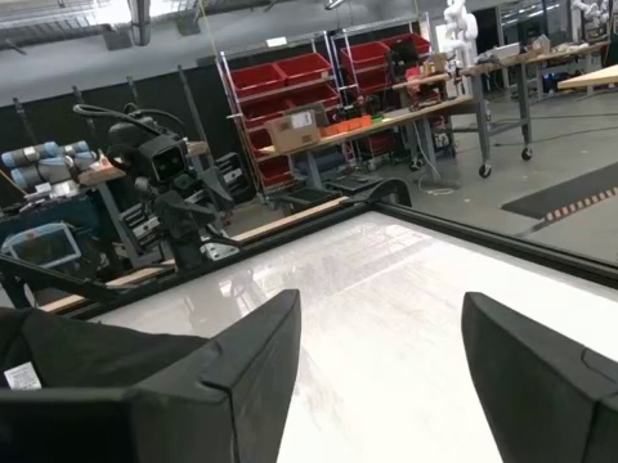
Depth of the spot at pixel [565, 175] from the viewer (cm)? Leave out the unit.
270.2
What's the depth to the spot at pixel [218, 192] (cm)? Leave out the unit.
56.6
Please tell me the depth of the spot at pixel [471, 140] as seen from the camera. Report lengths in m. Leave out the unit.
4.055
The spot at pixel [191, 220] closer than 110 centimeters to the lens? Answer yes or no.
Yes.
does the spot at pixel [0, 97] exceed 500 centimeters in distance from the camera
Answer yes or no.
No.
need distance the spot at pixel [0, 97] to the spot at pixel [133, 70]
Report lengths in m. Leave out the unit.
1.092
